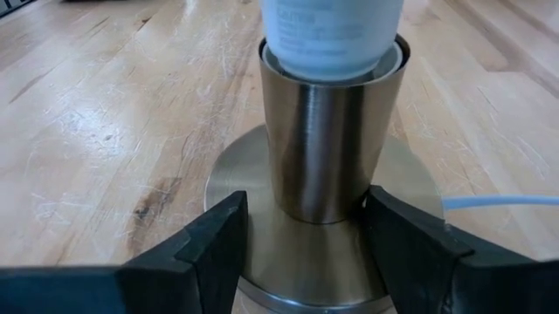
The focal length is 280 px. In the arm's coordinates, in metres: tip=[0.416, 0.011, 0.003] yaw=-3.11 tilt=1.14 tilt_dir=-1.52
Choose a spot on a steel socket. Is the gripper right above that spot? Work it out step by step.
Steel socket: pixel (330, 139)
Going straight down, the gripper lands at: (305, 205)
Error right in the picture ≈ 0.006 m
Error up in the picture ≈ -0.004 m
Picture right, in the arm's axes = (cos(yaw), sin(yaw)) = (cos(-3.11), sin(-3.11)) = (-1.000, -0.032)
Picture up, in the arm's axes = (-sin(yaw), cos(yaw)) = (0.032, -1.000)
Move = error right × picture right + error up × picture up = 0.006 × (-1.000, -0.032) + (-0.004) × (0.032, -1.000) = (-0.006, 0.004) m
Goal = tip + move = (0.416, 0.011) + (-0.006, 0.004) = (0.410, 0.015) m
Distance to move = √((-0.006)² + 0.004²) = 0.007 m
Lined up (within 0.02 m)? 0.007 < 0.02, so yes
